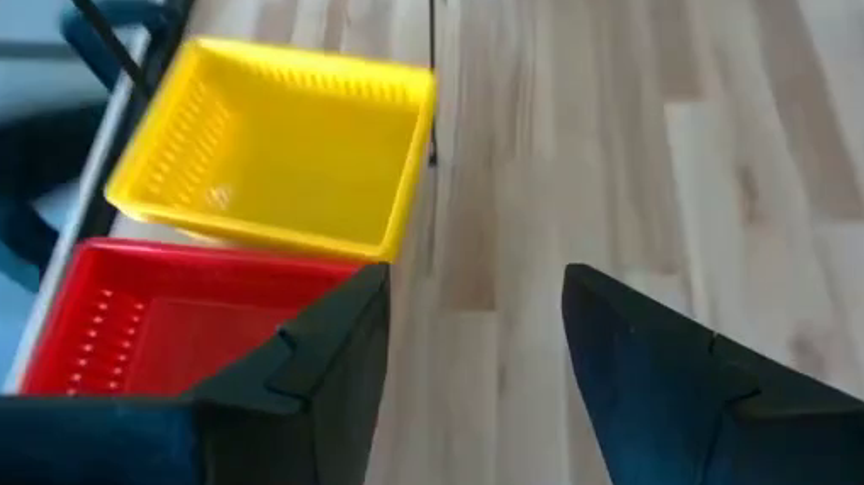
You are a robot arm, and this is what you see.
If the camera pans left, does the yellow basket at (272, 156) leave the frame later or earlier than whatever is at the centre right now?
later
Looking at a transparency of this image from the side where it reads correctly, is the yellow basket at (272, 156) to the right or left?
left
